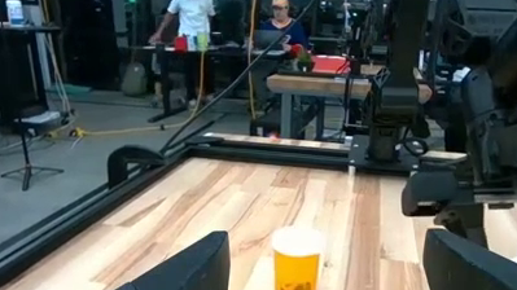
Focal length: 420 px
**Question:** Left/right offset of the round white cap near (294,241) with respect to the end effector?
**Answer:** left: 0.010 meters

**Question:** Would a 0.13 meters advance of the TCP along its approach vector fall short of the round white cap near (294,241)? Reply YES or NO.
**Answer:** YES

